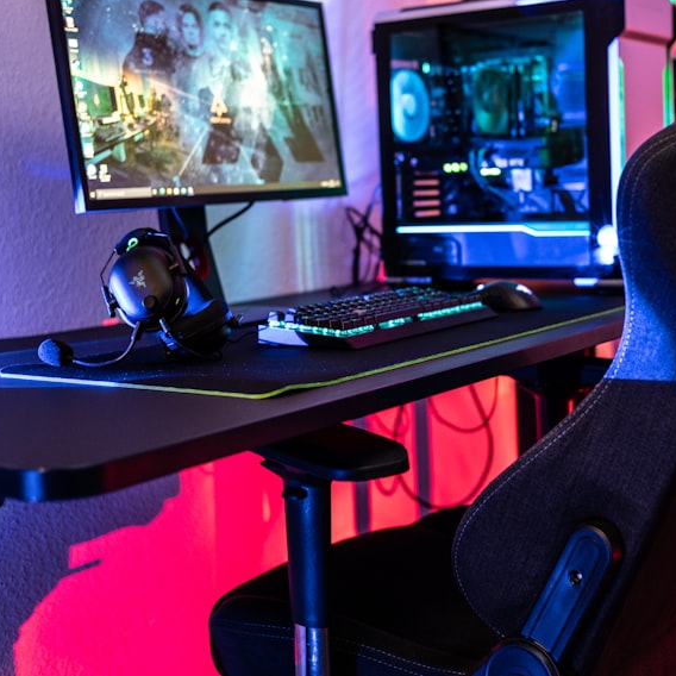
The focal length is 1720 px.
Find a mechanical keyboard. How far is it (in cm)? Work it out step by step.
Position in the image: (371, 317)
Edge pixels: (260, 331), (486, 305)
Span in pixels = √((486 - 260)² + (331 - 305)²) = 227 px
Physical span ≈ 32.2 cm
Distance from the camera = focal length · physical span / span in pixels = 1720 · 32.2 / 227 = 244.0 cm
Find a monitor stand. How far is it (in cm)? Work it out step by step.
Position in the image: (194, 243)
Edge pixels: (175, 207), (224, 301)
Span in pixels = √((224 - 175)² + (301 - 207)²) = 106 px
Physical span ≈ 17.0 cm
Distance from the camera = focal length · physical span / span in pixels = 1720 · 17.0 / 106 = 275.8 cm
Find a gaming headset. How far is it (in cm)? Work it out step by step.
Position in the image: (154, 302)
Edge pixels: (37, 350), (223, 302)
Span in pixels = √((223 - 37)² + (350 - 302)²) = 192 px
Physical span ≈ 25.3 cm
Distance from the camera = focal length · physical span / span in pixels = 1720 · 25.3 / 192 = 226.6 cm
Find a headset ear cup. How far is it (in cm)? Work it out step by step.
Position in the image: (146, 287)
Edge pixels: (129, 250), (167, 320)
Span in pixels = √((167 - 129)² + (320 - 250)²) = 80 px
Physical span ≈ 10.5 cm
Distance from the camera = focal length · physical span / span in pixels = 1720 · 10.5 / 80 = 225.8 cm
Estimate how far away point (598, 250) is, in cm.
296.2
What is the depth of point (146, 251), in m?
2.27
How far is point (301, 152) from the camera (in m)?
2.97
